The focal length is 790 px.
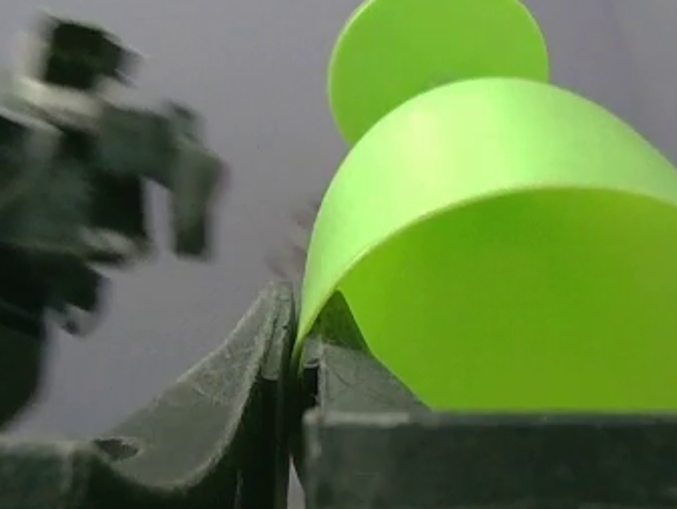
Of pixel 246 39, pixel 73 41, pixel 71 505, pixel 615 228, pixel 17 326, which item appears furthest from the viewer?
pixel 246 39

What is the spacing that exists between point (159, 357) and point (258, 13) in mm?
380

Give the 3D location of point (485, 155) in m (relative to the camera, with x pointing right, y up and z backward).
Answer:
(0.023, 0.015, -0.123)

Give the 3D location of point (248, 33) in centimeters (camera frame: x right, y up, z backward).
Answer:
(-9.3, 22.7, -80.0)

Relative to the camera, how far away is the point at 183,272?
0.846m

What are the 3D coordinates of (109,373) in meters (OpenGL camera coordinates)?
(-0.243, -0.125, -0.846)

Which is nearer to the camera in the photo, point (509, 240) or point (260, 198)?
point (509, 240)

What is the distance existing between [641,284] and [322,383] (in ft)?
0.300

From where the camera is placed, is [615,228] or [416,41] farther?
[416,41]

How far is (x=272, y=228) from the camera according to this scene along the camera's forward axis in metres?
0.869

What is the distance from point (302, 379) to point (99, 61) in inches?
15.53

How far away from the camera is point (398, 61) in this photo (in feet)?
0.831

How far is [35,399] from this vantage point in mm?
513

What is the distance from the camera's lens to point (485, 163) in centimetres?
12.0

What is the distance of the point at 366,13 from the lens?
24.9cm

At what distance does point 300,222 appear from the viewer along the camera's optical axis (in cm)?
87.9

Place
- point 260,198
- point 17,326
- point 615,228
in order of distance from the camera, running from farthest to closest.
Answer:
point 260,198
point 17,326
point 615,228

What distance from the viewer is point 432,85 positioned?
25.4 cm

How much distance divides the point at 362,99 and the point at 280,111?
0.591 metres

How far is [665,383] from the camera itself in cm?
15.5

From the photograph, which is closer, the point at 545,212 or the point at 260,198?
the point at 545,212

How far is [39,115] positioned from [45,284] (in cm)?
12.2
